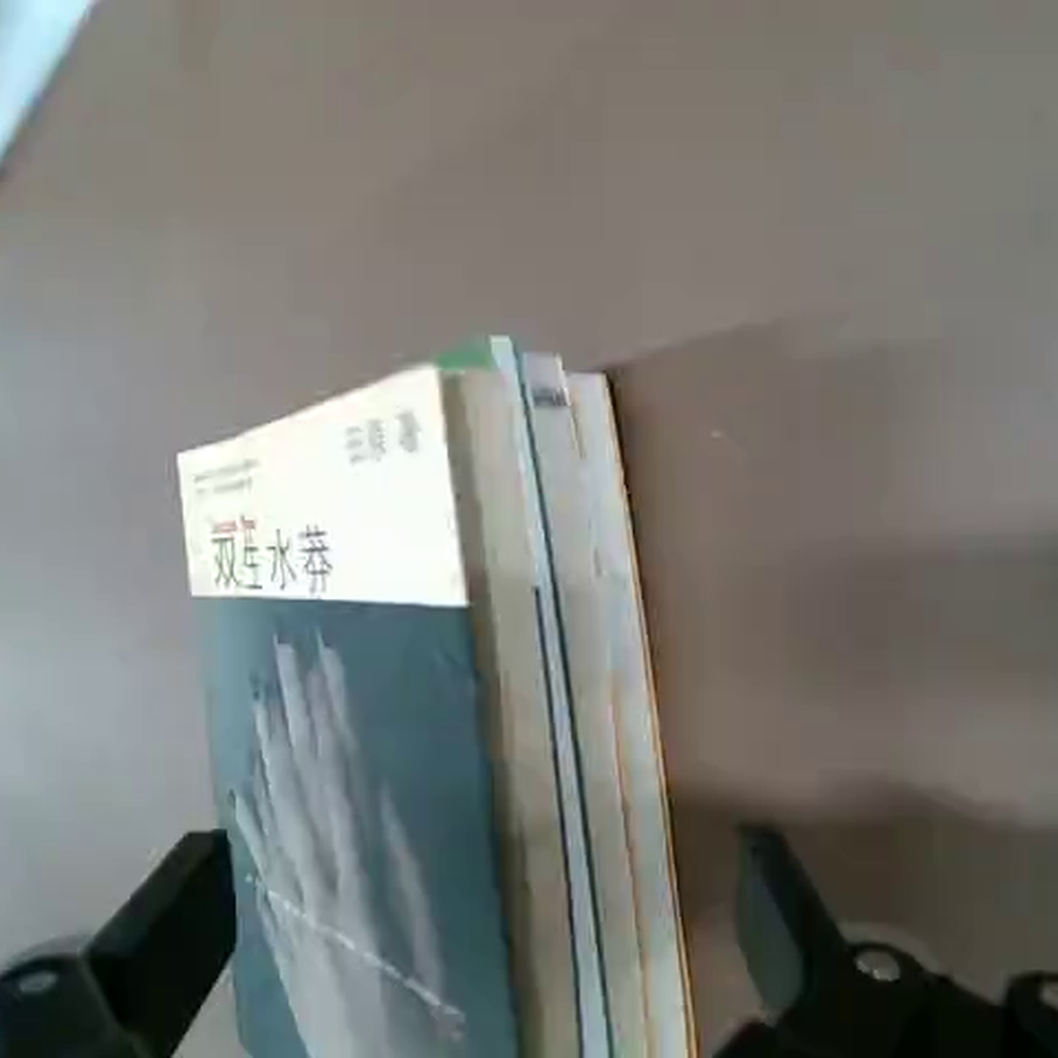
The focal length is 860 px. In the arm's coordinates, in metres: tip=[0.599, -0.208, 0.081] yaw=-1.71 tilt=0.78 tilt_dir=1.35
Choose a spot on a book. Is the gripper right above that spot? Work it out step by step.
Book: at (371, 772)
Where the gripper would land: (720, 740)
Gap right in the picture ~ -0.065 m
Gap up in the picture ~ -0.009 m
Picture right, in the arm's axes = (cos(yaw), sin(yaw)) = (cos(-1.71), sin(-1.71)) = (-0.139, -0.990)
Picture up, in the arm's axes = (-sin(yaw), cos(yaw)) = (0.990, -0.139)
Move = gap right * picture right + gap up * picture up = -0.065 * (-0.139, -0.990) + (-0.009) * (0.990, -0.139) = (0.000, 0.066) m
New position = tip + move = (0.599, -0.208) + (0.000, 0.066) = (0.599, -0.142) m
Distance to move = sqrt(0.000**2 + 0.066**2) = 0.066 m
Lined up (within 0.02 m)? 0.066 >= 0.02, so no
